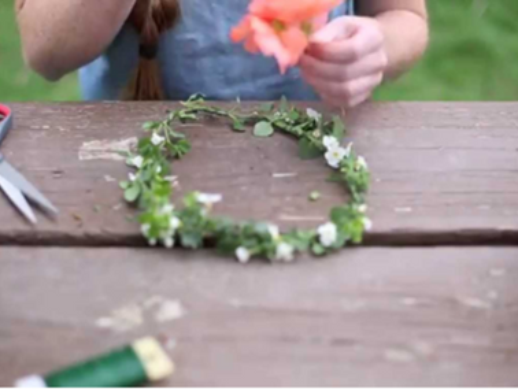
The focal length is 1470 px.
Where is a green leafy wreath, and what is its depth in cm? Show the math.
Position in the image: (232, 232)
Edges: (119, 182), (366, 188)
Apparent size = √((366 − 119)² + (188 − 182)²) = 247 px
Actual size ≈ 21.4 cm
Depth = focal length × actual size / apparent size = 1470 × 21.4 / 247 = 127.4 cm
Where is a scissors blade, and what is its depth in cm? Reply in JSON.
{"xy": [23, 185], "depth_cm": 130.9}
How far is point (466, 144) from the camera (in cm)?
139.5
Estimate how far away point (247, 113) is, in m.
1.438
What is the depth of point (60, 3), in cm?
157.9
